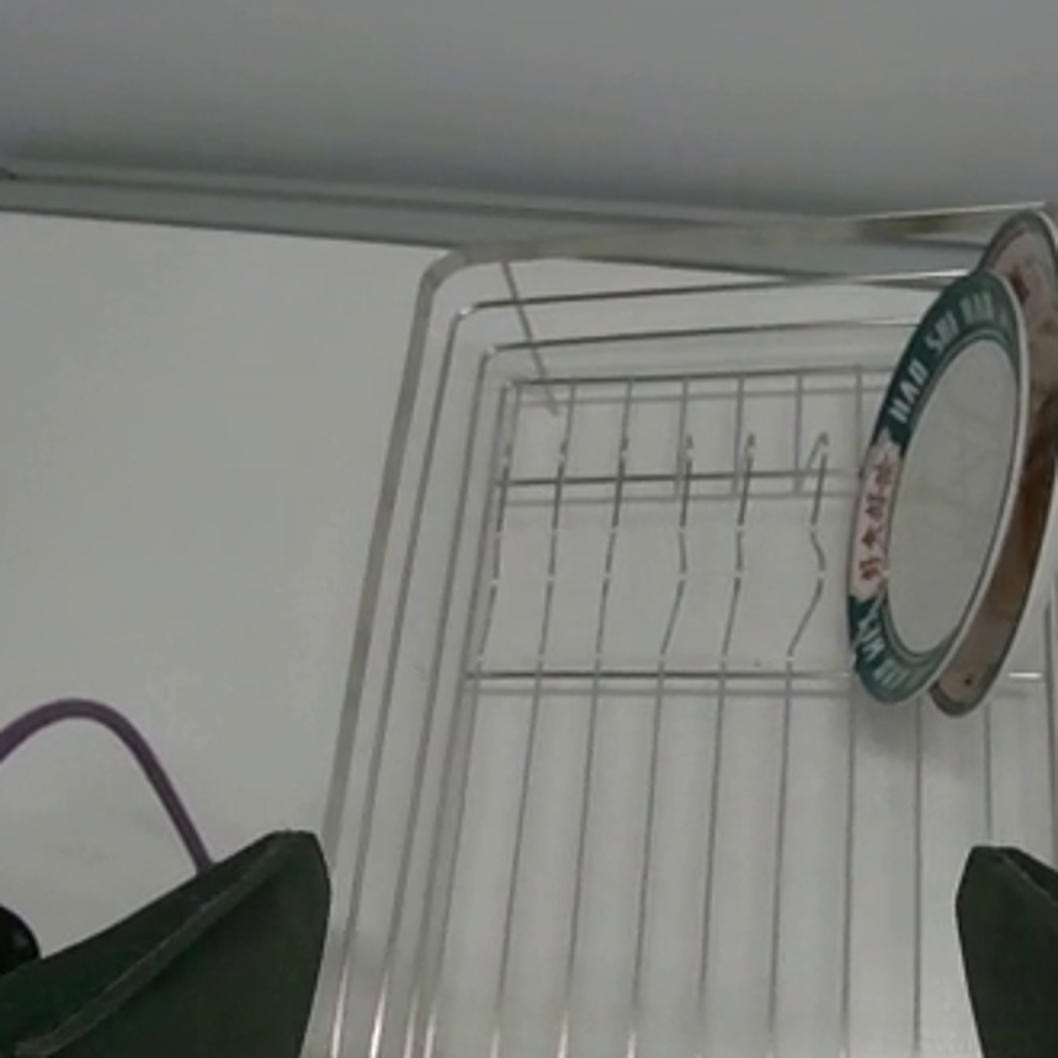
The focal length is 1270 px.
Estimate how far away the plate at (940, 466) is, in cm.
52.1
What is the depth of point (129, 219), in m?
0.828
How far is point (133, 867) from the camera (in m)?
0.642
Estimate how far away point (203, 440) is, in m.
0.738
